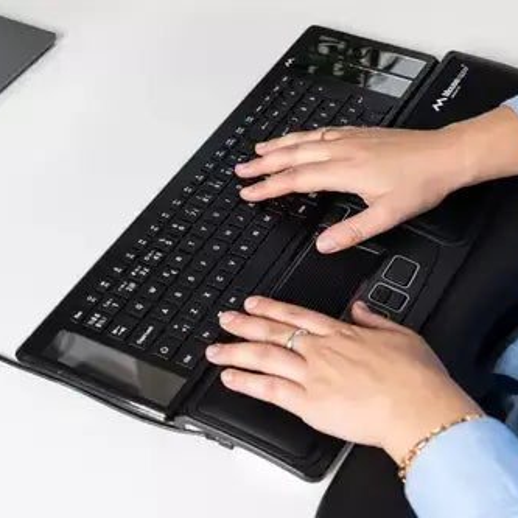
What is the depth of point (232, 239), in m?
0.771
